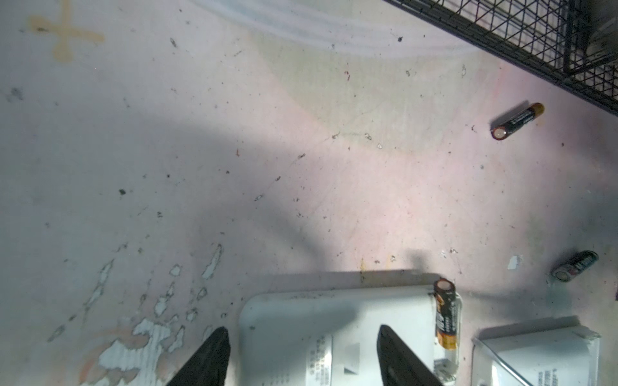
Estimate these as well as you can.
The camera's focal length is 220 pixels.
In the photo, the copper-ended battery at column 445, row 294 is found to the right of the gripper.
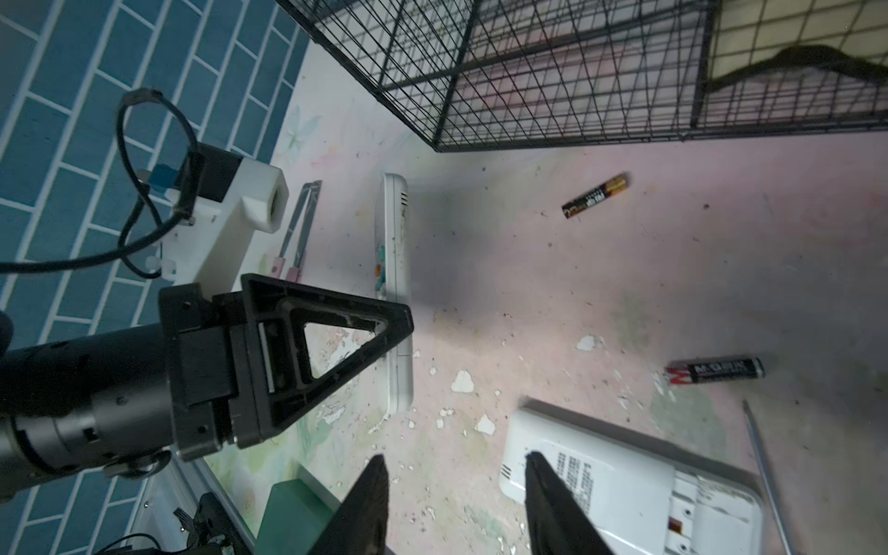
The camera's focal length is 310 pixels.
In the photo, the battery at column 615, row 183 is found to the right of the gripper.
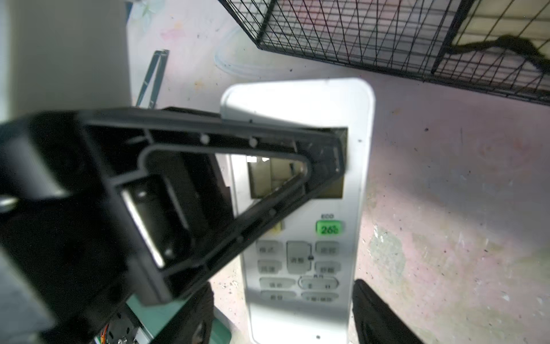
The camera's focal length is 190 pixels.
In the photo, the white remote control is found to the right of the gripper.
